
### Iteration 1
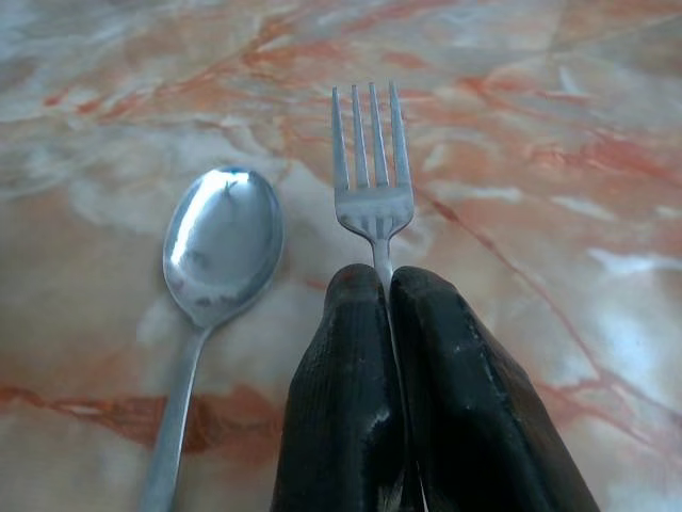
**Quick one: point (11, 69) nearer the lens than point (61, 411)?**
No

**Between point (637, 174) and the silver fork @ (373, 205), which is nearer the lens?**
The silver fork @ (373, 205)

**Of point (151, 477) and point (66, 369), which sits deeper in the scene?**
Point (66, 369)


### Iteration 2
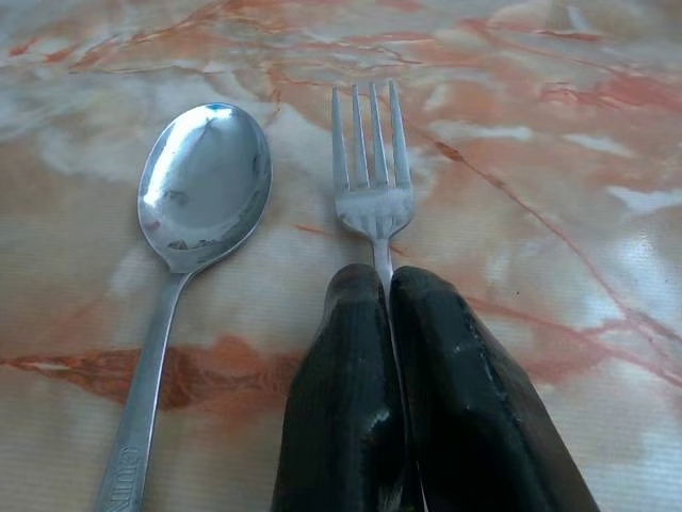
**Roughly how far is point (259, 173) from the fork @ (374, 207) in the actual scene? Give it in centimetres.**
~3.5 centimetres

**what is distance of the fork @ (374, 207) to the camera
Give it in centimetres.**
~12.8 centimetres

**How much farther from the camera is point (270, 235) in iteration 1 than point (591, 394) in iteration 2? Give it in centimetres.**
4.4 centimetres

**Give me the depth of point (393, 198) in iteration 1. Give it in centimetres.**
~12.9 centimetres

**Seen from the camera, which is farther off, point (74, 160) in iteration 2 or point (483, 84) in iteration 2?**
Point (483, 84) in iteration 2

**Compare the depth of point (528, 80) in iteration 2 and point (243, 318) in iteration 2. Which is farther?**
Point (528, 80) in iteration 2

